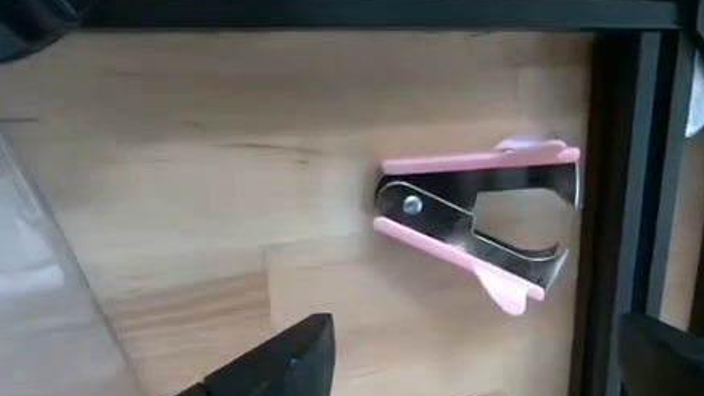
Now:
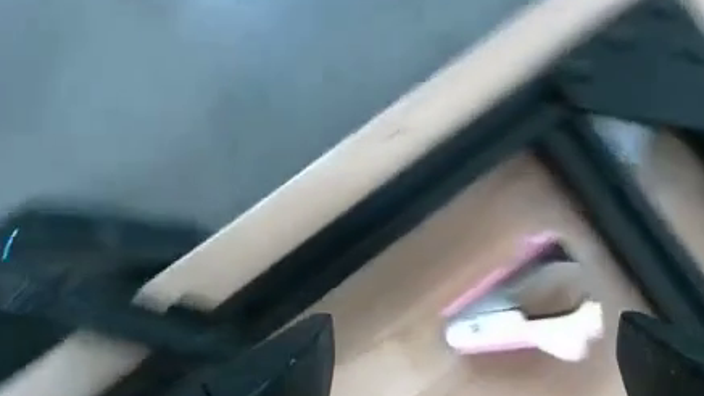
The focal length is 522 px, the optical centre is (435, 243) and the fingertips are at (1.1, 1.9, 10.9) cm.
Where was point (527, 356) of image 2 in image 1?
[454, 274]
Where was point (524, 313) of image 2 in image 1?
[476, 223]
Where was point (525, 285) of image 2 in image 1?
[496, 193]
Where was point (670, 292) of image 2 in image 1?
[629, 290]
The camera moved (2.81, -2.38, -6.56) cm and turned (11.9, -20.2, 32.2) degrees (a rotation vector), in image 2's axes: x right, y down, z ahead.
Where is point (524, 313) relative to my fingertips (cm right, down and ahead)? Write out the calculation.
Same point in image 1: (476, 223)
Lens distortion: small
Without the rotation = (476, 223) rotated by (-11.9, 20.2, -32.2) degrees = (679, 255)
Parallax in x = 679 - 524 = 155 px
Pixels from centre = 679 - 435 = 244 px
Depth = (focal length · move right - pixels from centre · move ahead) / parallax = (522 · 2.81 - 244 · (-6.56)) / 155 = (1466.82 - (-1600.64)) / 155 = 3067.46 / 155 = 19.8 cm
Right of the camera = (x - centre x) · depth / focal length = (524 - 435) · 19.8 / 522 = 3.4 cm
Down from the camera = (y - centre y) · depth / focal length = (313 - 243) · 19.8 / 522 = 2.7 cm
From the fingertips = (right, down, depth) - fingertips = (3.4, 2.7, 19.8) - (1.1, 1.9, 10.9) = (2.3, 0.8, 8.9) cm
Between the fingers? no
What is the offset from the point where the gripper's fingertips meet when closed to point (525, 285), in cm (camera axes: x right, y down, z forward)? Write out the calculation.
Same point in image 1: (496, 193)
Lens distortion: small
Without the rotation = (496, 193) rotated by (-11.9, 20.2, -32.2) degrees = (678, 216)
Parallax in x = 678 - 525 = 153 px
Pixels from centre = 678 - 435 = 243 px
Depth = (focal length · move right - pixels from centre · move ahead) / parallax = (522 · 2.81 - 243 · (-6.56)) / 153 = (1466.82 - (-1594.08)) / 153 = 3060.9 / 153 = 20.0 cm
Right of the camera = (x - centre x) · depth / focal length = (525 - 435) · 20.0 / 522 = 3.4 cm
Down from the camera = (y - centre y) · depth / focal length = (285 - 243) · 20.0 / 522 = 1.6 cm
From the fingertips = (right, down, depth) - fingertips = (3.4, 1.6, 20.0) - (1.1, 1.9, 10.9) = (2.3, -0.3, 9.1) cm
Between the fingers? no
